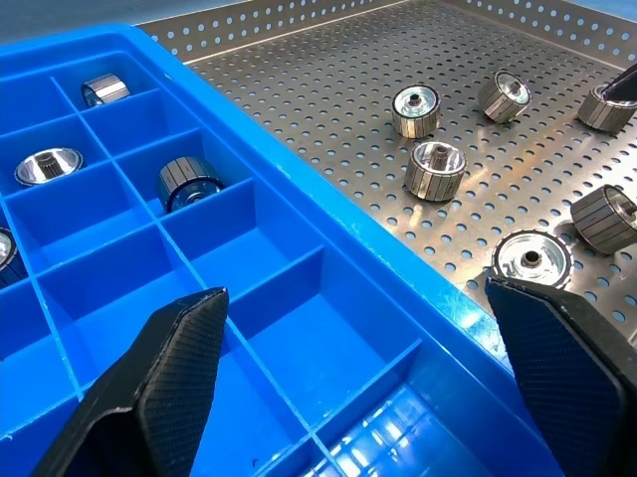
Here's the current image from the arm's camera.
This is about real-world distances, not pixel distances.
Between the spot at pixel 420,193 and the spot at pixel 481,47, the distance is 0.277m.
Between the spot at pixel 574,250 and the spot at pixel 496,79, the distance is 0.165m.
Between the spot at pixel 145,411 and the spot at pixel 321,326, the distance is 0.128m.
